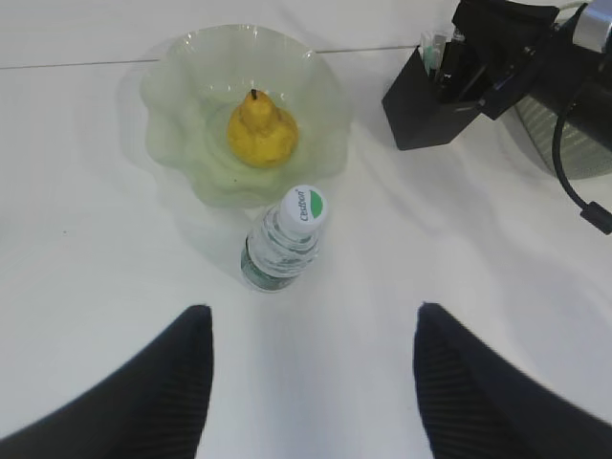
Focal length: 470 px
Input: What's the distance from my viewpoint to the spot at 293,156? Give it in inches.
Output: Around 20.8 inches.
Input: What distance is the spot at 394,260 from the camera at? Give it in inches.
Output: Approximately 20.6 inches.
Input: Depth difference? the spot at 383,216 vs. the spot at 144,235. Give it in inches.
Output: Approximately 2.8 inches.
Input: what's the real distance the spot at 293,156 to the spot at 144,235
Give it in inches.
Output: Approximately 7.1 inches.
Input: How far does the spot at 318,227 lie from the point of view of this shot? Give it in inches.
Output: 13.0 inches, roughly.
Input: Quick one: depth of the spot at 411,244? Give it in inches.
Output: That's 21.1 inches.
Input: distance from camera to the spot at 295,321? Give it in inches.
Output: Depth: 18.7 inches.
Input: Not the pixel distance, the real one: how far is the spot at 383,216 from the spot at 318,227? Give it in inches.
Output: Just about 8.8 inches.
